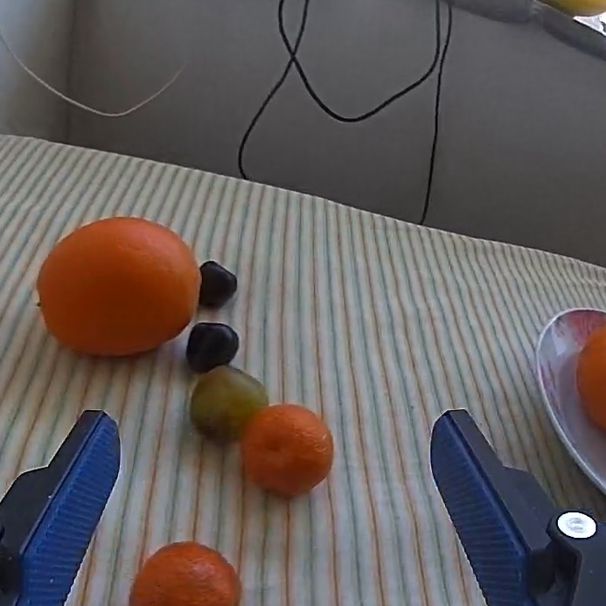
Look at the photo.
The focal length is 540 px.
To guide a person at the camera from the smaller orange at [288, 443] to the large orange at [118, 285], do I say go right or left?
A) left
B) right
A
To set a cup at the far left of the pair in the image, next to which object should it go, the smaller orange at [288, 443] or the large orange at [118, 285]?
A) the smaller orange
B) the large orange
B
After a quarter turn clockwise of the image, which of the smaller orange at [288, 443] or the large orange at [118, 285] lies closer to the right edge?
A) the large orange
B) the smaller orange
A
